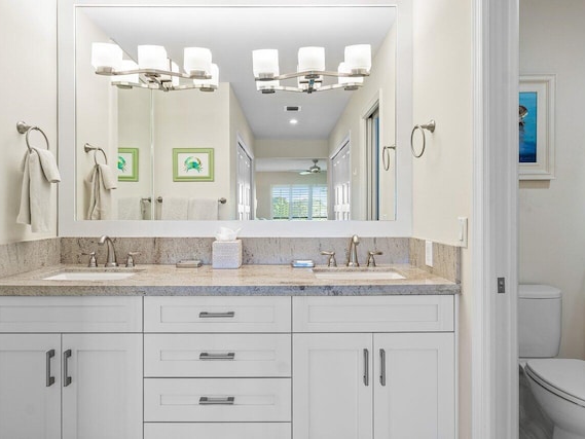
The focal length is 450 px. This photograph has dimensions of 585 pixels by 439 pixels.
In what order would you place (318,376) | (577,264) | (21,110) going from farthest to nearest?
(577,264), (21,110), (318,376)

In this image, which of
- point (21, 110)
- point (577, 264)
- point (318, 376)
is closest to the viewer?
point (318, 376)

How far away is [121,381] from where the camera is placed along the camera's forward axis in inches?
67.8

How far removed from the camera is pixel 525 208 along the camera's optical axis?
94.7 inches

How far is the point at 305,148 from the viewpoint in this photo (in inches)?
94.1

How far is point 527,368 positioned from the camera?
77.5 inches

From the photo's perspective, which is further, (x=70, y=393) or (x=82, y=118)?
(x=82, y=118)

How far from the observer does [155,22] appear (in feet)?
7.71

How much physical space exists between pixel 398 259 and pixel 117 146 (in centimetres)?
160

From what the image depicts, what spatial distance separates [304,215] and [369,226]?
1.14 feet

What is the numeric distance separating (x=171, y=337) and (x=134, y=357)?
157 millimetres

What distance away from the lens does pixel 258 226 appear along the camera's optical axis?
7.80 feet

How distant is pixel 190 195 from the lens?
2361 millimetres

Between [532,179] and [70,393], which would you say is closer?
[70,393]

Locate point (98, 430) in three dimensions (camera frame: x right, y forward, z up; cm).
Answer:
(-74, 172, -80)

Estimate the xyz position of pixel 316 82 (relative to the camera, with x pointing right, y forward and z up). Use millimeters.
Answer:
(125, 2337, 718)

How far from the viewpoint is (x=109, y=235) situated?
7.77ft

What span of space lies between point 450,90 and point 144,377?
1.65 meters

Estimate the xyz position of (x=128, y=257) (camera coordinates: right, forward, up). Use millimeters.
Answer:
(-844, 2312, -195)

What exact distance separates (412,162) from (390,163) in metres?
0.12

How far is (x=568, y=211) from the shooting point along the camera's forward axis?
2396mm

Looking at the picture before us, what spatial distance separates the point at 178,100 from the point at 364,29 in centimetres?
105
